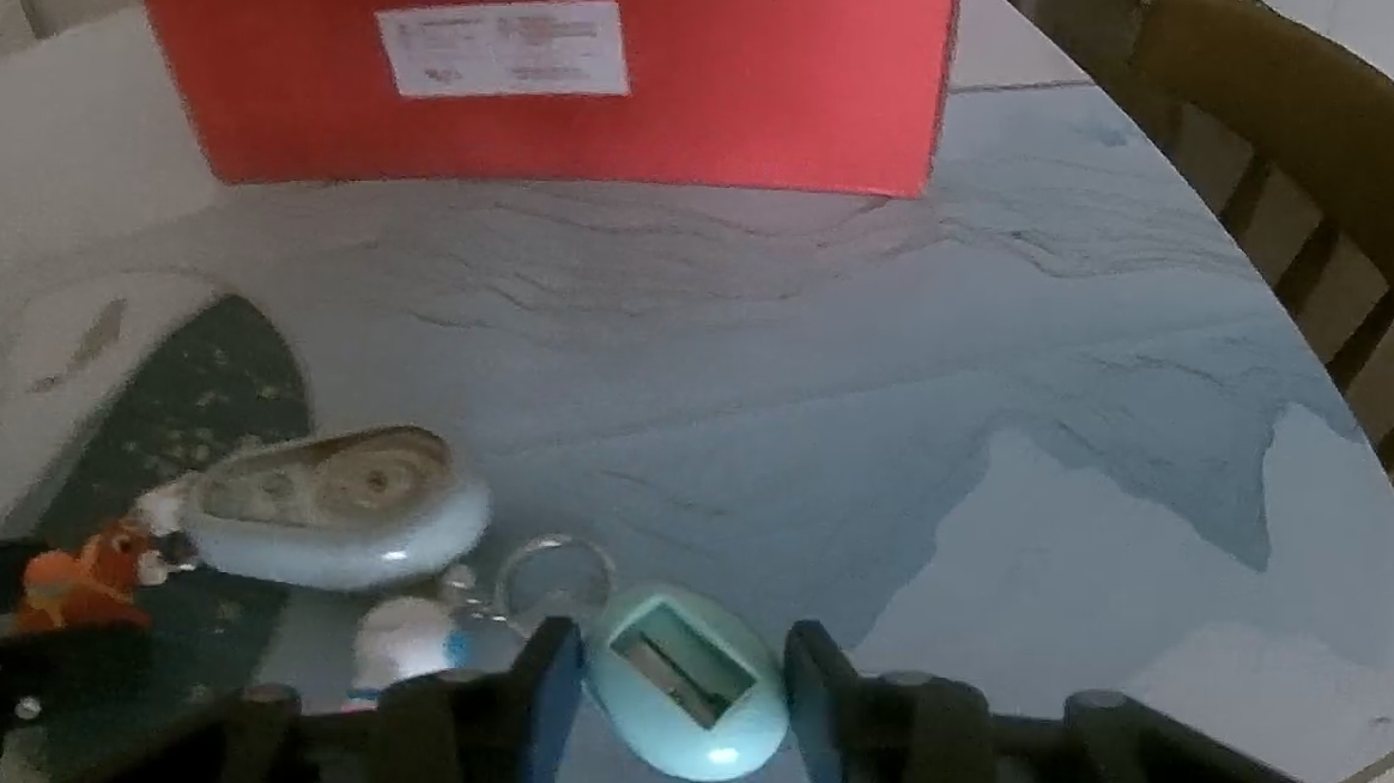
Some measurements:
- the light blue oval case at (682, 675) grip opening (cm): 3.7
- the light blue oval case at (682, 675) observed depth (cm): 14.4
